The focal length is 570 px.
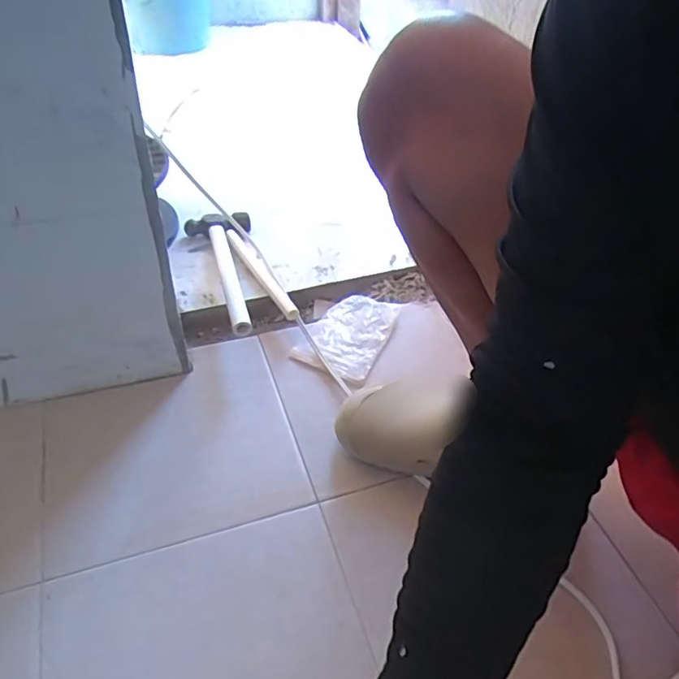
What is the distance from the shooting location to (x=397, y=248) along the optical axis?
1.849 metres

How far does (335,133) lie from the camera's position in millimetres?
1591

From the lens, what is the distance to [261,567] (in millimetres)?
591

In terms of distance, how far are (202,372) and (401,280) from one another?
333 mm

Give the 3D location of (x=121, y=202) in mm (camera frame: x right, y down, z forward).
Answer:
(-221, -139, 578)

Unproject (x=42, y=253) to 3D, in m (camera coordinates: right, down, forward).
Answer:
(-0.309, -0.089, 0.593)

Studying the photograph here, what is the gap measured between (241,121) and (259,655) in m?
1.099

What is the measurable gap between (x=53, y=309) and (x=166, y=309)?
123 mm

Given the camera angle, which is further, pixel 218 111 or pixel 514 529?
pixel 218 111

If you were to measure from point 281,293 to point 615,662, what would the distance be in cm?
59.6

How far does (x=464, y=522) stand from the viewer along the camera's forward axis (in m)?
0.342

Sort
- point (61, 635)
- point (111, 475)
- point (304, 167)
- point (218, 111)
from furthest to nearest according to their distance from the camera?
point (304, 167), point (218, 111), point (111, 475), point (61, 635)

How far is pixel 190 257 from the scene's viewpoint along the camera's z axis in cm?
87.3

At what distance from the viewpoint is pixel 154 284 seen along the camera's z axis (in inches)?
26.03

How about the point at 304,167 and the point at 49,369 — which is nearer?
the point at 49,369

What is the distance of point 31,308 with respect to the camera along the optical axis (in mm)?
633

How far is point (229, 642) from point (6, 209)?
0.461m

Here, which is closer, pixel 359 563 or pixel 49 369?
pixel 359 563

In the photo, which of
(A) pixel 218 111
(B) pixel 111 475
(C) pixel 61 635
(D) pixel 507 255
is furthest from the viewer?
(A) pixel 218 111

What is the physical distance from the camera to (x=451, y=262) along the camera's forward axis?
478mm

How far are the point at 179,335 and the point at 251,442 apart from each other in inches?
6.33

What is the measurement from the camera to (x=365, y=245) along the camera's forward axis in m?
1.822

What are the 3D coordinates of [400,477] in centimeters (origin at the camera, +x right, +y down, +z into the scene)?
(7.1, 16.2, 67.2)
